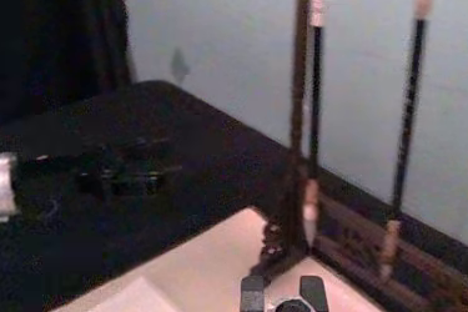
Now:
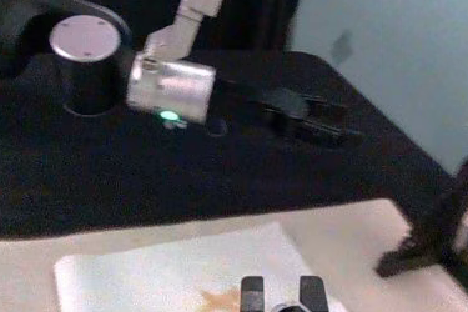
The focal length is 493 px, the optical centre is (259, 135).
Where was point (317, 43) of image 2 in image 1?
[157, 67]
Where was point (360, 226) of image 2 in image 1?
[227, 247]
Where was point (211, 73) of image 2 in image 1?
[7, 159]
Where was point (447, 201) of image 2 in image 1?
[286, 202]
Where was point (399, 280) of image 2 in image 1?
[274, 288]
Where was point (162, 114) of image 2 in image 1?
out of view
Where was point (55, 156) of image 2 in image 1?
out of view
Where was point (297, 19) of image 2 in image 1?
[131, 49]
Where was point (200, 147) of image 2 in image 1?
[49, 225]
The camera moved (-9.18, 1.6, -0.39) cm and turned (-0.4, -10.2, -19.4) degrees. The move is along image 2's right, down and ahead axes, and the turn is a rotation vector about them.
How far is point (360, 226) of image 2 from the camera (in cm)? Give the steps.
Match in image 1: (227, 247)
Lens distortion: small
Without the rotation = (227, 247) rotated by (0.4, 10.2, 19.4) degrees = (279, 241)
Shift in x = 279 - 360 = -81 px
Pixels from centre = 279 - 259 = 20 px
Depth = (focal length * move right - pixels from centre * move ahead) / shift = (493 * (-9.18) - 20 * (-0.39)) / (-81) = (-4525.74 - (-7.8)) / (-81) = -4517.94 / (-81) = 55.8 cm
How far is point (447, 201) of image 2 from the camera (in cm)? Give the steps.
Match in image 1: (286, 202)
Lens distortion: small
Without the rotation = (286, 202) rotated by (0.4, 10.2, 19.4) degrees = (350, 220)
Shift in x = 350 - 447 = -97 px
Pixels from centre = 350 - 259 = 91 px
Depth = (focal length * move right - pixels from centre * move ahead) / shift = (493 * (-9.18) - 91 * (-0.39)) / (-97) = (-4525.74 - (-35.49)) / (-97) = -4490.25 / (-97) = 46.3 cm
